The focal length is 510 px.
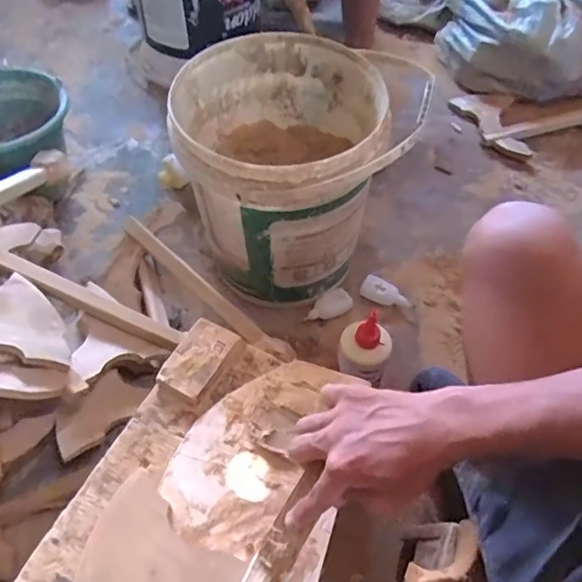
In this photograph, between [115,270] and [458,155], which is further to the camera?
[458,155]

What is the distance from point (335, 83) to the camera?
77.6 centimetres

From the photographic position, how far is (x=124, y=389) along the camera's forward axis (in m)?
0.748

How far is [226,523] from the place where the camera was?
1.668ft

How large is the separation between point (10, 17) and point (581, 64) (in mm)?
1436

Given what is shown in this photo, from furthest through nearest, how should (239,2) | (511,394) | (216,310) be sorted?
(239,2), (216,310), (511,394)

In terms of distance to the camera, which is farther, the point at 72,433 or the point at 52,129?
the point at 52,129

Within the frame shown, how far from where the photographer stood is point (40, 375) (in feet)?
2.092

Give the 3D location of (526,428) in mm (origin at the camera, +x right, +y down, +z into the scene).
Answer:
(170, 99, 369)

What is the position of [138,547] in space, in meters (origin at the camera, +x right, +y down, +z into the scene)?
(-0.141, 0.237, 0.474)

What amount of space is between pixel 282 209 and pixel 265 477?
32.2 centimetres

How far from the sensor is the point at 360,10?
1.266m

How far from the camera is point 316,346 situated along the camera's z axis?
2.818 ft

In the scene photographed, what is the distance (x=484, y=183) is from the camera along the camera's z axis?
1.065 meters

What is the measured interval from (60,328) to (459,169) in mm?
843

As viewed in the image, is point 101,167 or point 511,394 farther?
point 101,167

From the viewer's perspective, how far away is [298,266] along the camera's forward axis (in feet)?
2.598

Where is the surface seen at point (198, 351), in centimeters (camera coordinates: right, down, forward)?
(-10.9, 7.1, 60.3)

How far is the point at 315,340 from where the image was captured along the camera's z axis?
0.864m

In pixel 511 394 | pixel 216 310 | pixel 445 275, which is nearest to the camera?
pixel 511 394

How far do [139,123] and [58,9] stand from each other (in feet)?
1.739

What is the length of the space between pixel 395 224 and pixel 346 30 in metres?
0.679

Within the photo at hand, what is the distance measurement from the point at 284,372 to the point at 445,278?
45.3cm
